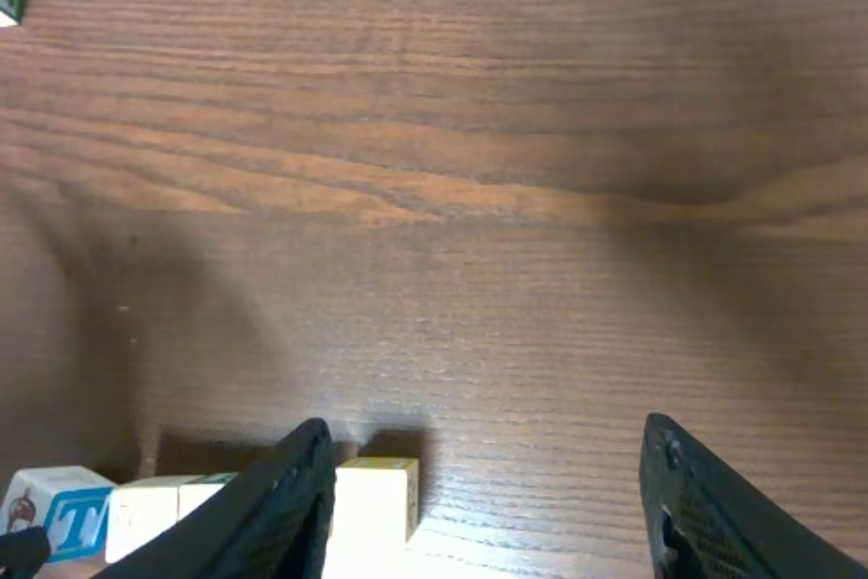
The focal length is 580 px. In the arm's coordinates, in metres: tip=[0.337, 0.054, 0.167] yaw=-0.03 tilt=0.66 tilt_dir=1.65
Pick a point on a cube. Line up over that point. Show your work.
Cube: pixel (58, 497)
Spot straight below the gripper: (510, 418)
Error right in the image: about -0.183 m
Error up in the image: about -0.033 m
Image right, in the arm's axes = (cos(yaw), sin(yaw)) = (cos(-0.03), sin(-0.03)) = (1.000, -0.030)
Image up, in the arm's axes = (-sin(yaw), cos(yaw)) = (0.030, 1.000)
Move = error right * image right + error up * image up = -0.183 * (1.000, -0.030) + (-0.033) * (0.030, 1.000) = (-0.184, -0.028) m
Goal = tip + move = (0.337, 0.054) + (-0.184, -0.028) = (0.153, 0.026) m
Length of the move = sqrt((-0.184)^2 + (-0.028)^2) = 0.186 m
Lined up to begin with (within 0.02 m)? 0.186 >= 0.02, so no
